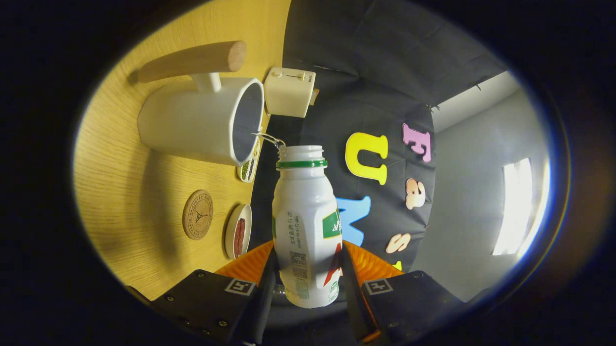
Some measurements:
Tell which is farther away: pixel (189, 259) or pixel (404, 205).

pixel (404, 205)

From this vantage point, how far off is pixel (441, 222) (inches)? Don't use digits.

thirty-seven inches

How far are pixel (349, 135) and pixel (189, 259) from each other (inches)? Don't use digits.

thirty-four inches

